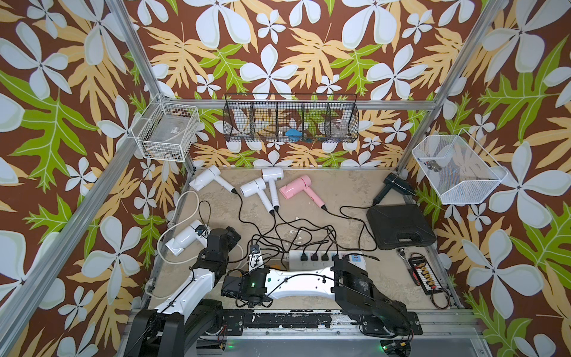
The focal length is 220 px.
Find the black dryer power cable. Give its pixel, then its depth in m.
(372, 205), 1.072 m
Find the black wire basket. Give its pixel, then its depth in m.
(312, 118), 0.999 m
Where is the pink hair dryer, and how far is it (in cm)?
(302, 183), 109.3 cm
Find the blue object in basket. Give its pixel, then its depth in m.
(294, 135), 0.957 m
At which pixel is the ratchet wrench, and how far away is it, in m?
(400, 251), 0.913 m
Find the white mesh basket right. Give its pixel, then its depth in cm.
(461, 171), 82.9 cm
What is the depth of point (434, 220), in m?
0.993
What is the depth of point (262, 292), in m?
0.551
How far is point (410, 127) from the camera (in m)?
1.072
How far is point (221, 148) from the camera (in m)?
1.182
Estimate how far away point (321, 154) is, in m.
1.194
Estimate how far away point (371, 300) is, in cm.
53.3
